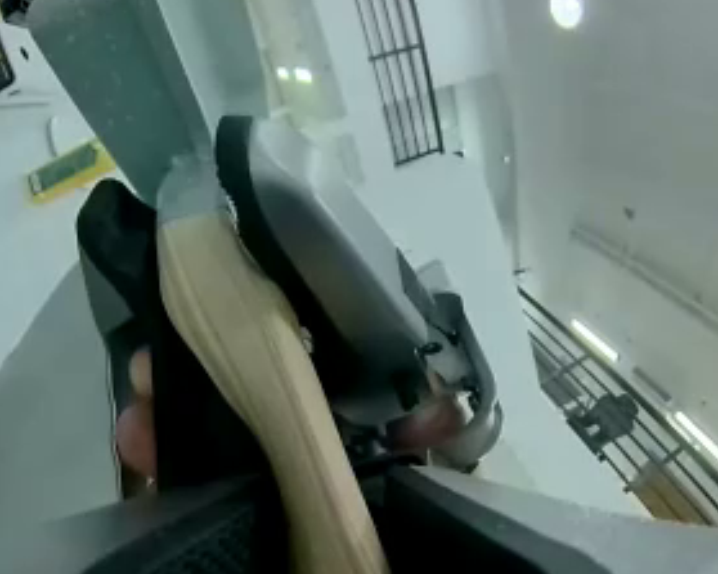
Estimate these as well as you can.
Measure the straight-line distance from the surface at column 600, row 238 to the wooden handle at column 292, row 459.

5.881m

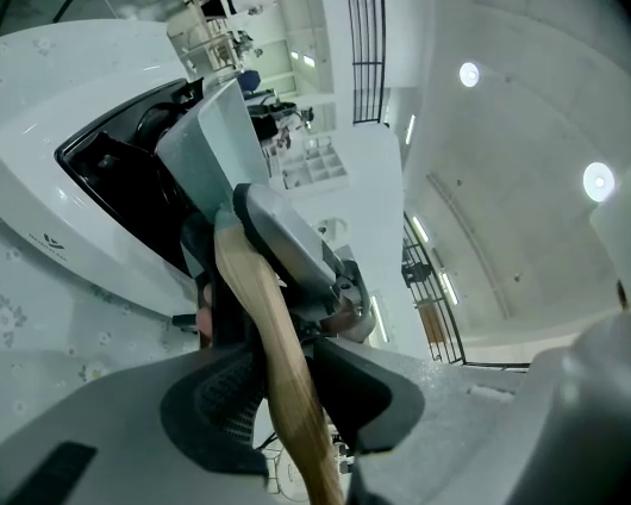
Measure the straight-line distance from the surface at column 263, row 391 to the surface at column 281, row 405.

0.016m

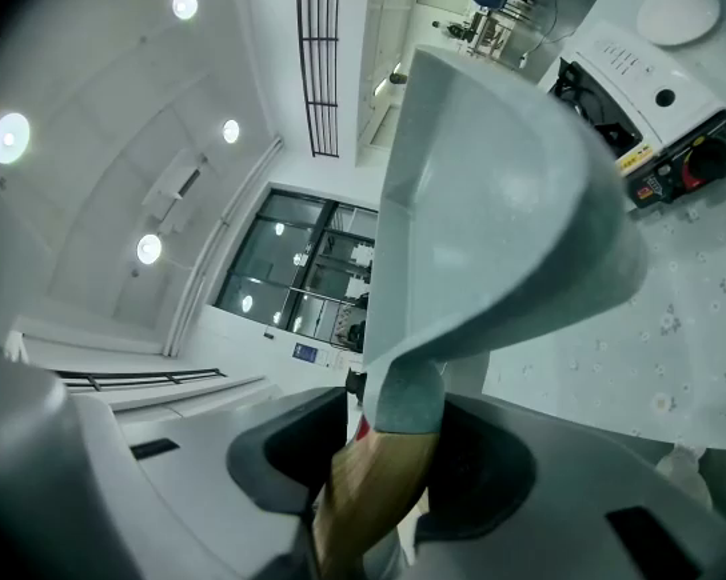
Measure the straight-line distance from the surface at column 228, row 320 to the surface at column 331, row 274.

2.249m

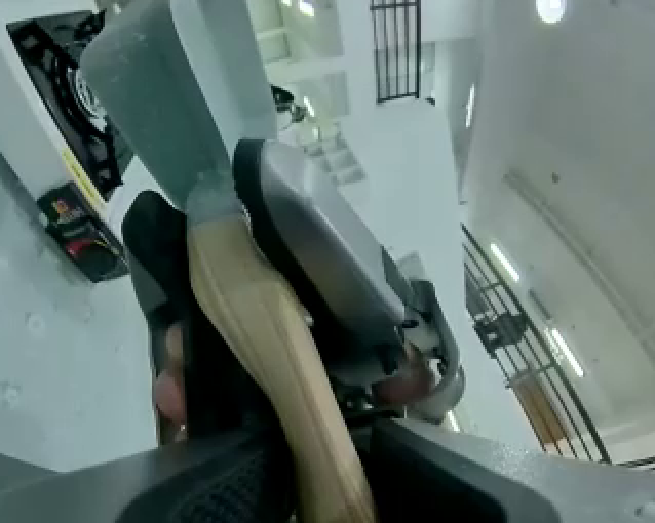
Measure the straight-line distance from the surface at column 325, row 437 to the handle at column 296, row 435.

0.009m

